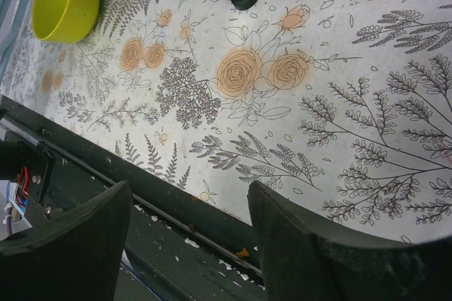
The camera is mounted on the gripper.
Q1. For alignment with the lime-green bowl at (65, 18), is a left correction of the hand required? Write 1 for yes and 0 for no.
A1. 1

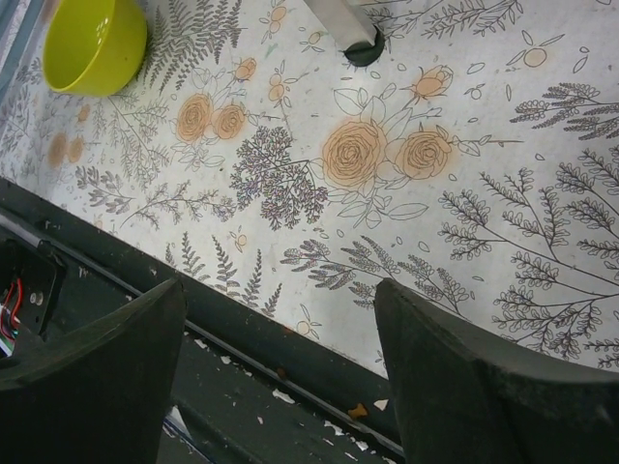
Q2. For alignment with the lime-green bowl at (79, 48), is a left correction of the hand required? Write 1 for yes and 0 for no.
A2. 1

